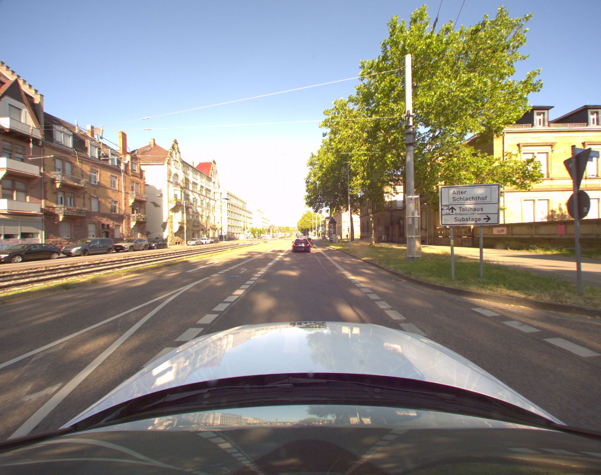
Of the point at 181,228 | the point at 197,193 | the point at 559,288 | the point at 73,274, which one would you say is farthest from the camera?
the point at 197,193

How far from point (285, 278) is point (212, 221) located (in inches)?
2509

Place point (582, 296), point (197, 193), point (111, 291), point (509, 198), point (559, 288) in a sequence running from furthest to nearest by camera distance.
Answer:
1. point (197, 193)
2. point (509, 198)
3. point (111, 291)
4. point (559, 288)
5. point (582, 296)

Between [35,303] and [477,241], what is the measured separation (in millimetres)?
24065

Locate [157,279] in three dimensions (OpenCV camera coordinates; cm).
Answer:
(-542, 157, 828)

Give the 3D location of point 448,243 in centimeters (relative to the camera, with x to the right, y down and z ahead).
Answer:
(1375, 67, 2147)

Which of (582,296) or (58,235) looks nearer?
(582,296)

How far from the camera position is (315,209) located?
127 ft

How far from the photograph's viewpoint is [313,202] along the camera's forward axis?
36761 mm

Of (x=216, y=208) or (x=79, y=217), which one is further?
(x=216, y=208)

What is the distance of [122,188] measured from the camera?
33012 mm

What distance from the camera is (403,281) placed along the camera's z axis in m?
7.89

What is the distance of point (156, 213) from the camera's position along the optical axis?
43534 millimetres

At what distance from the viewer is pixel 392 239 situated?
35.0 meters

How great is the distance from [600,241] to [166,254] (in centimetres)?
3083

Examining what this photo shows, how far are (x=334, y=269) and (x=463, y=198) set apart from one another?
577 cm

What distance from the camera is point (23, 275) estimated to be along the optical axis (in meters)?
11.2

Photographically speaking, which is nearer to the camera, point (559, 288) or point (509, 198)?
point (559, 288)

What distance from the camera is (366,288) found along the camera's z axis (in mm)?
6701

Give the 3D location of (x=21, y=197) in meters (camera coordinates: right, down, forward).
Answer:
(-26.90, -3.63, 21.38)

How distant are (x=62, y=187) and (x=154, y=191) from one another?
19.3 m

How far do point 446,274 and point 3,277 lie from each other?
18809 millimetres

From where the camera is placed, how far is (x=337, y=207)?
35.7 metres
